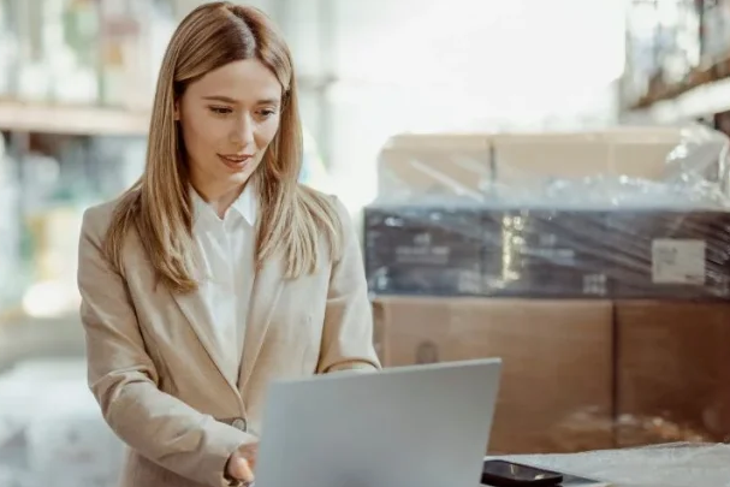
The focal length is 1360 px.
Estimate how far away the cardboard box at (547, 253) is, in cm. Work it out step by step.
Opposite edges: (484, 246), (603, 246)
Real size ≈ 30.3 cm
Apparent size = 603 − 484 = 119 px
Depth = focal length × real size ÷ apparent size = 1360 × 30.3 ÷ 119 = 346.3 cm
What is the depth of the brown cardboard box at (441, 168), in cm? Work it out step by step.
Opposite edges: (377, 168), (493, 166)
Real size ≈ 30.7 cm
Apparent size = √((493 − 377)² + (168 − 166)²) = 116 px
Depth = focal length × real size ÷ apparent size = 1360 × 30.7 ÷ 116 = 359.9 cm
